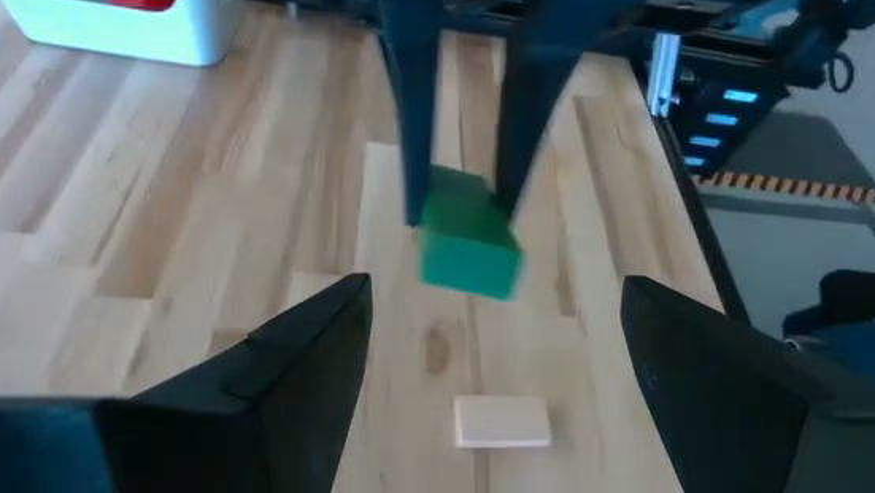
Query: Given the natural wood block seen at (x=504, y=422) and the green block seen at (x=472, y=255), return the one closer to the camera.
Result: green block
